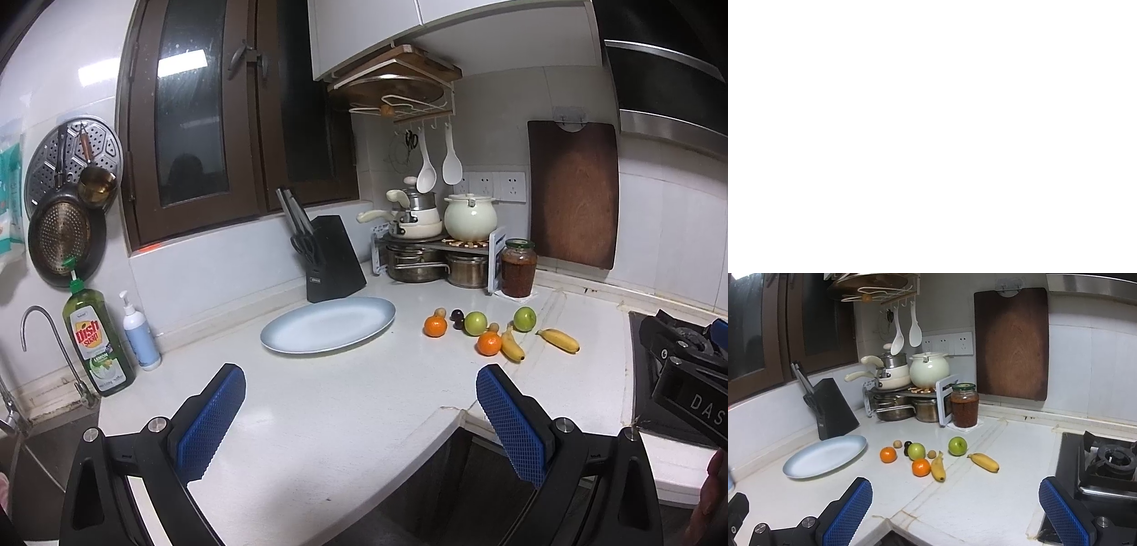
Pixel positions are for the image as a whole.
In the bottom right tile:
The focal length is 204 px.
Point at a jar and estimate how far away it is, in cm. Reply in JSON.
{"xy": [964, 404], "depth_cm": 67.7}
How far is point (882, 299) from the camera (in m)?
0.735
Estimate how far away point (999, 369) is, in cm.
69.6
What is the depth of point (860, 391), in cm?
87.9
